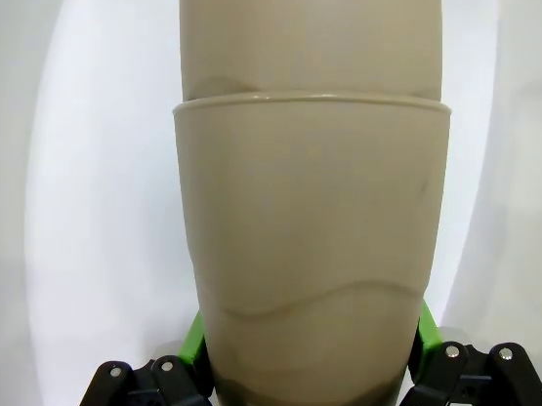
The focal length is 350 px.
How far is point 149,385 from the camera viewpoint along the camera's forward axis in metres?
0.09

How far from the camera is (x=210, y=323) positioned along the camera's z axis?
0.09 meters

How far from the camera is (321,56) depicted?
59 mm

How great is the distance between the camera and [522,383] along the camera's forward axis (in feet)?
0.23

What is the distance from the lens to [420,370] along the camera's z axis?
3.74 inches

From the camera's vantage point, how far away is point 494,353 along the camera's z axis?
0.08 m

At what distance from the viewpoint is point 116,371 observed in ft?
0.29

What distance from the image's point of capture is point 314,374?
8.2 centimetres
